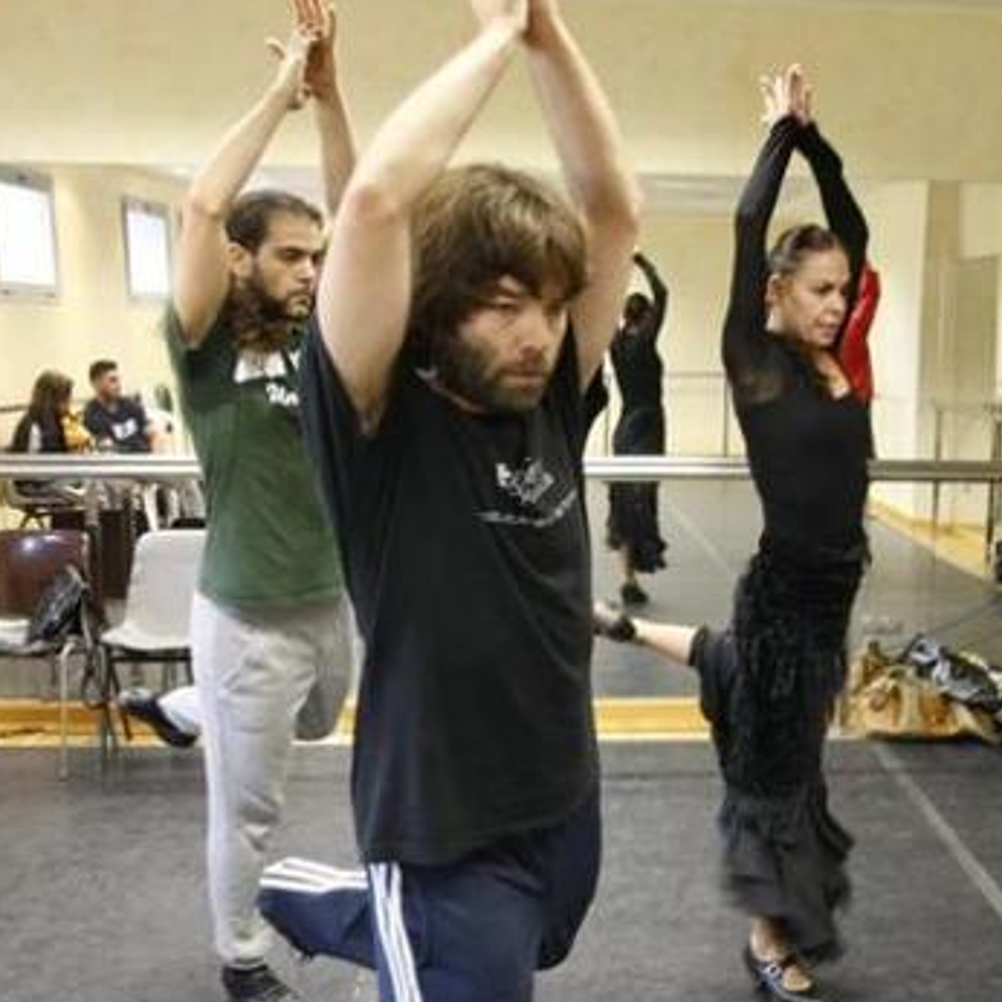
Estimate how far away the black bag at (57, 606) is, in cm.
485.2
